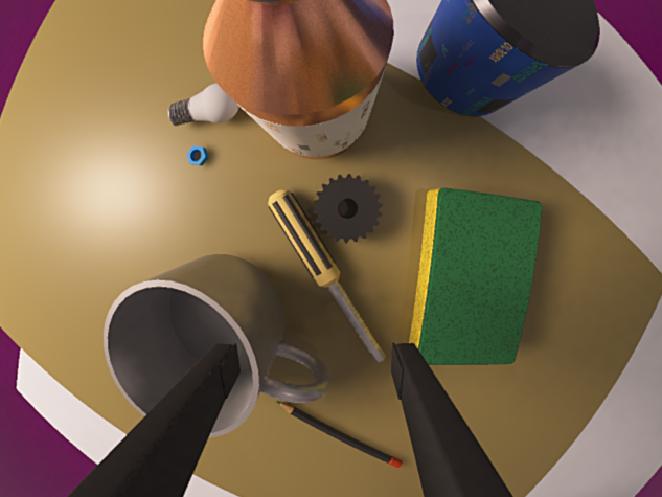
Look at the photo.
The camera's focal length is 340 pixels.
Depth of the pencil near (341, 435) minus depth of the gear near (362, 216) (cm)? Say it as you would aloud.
four centimetres
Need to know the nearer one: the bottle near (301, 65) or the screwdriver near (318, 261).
the bottle
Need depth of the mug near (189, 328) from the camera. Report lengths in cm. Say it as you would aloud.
twenty-three centimetres
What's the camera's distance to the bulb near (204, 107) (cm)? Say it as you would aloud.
nineteen centimetres
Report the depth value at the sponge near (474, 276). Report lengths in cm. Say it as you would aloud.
nineteen centimetres
